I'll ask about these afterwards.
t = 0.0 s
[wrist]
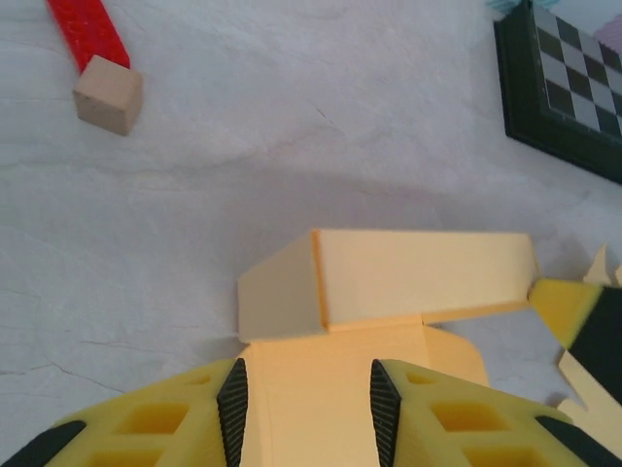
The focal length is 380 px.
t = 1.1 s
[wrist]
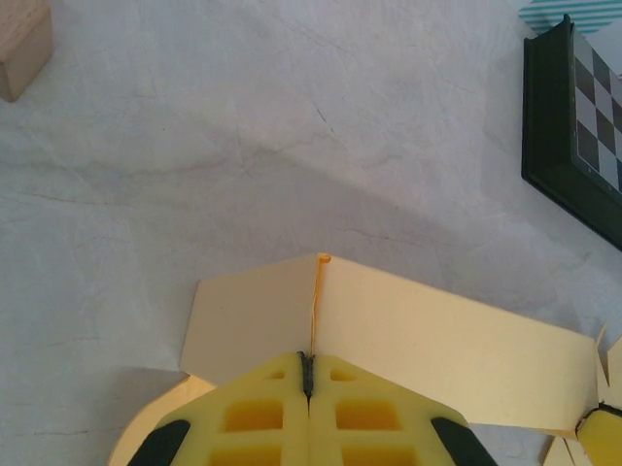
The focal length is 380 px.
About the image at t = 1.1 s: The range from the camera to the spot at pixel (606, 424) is 14.4 cm.
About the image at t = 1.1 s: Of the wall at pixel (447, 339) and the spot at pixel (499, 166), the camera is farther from the spot at pixel (499, 166).
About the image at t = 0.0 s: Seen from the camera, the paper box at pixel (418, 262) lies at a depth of 18.0 cm.
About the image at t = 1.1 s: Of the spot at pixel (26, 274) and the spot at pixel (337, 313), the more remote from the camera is the spot at pixel (26, 274).
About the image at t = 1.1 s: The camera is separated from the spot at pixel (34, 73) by 15.6 cm.
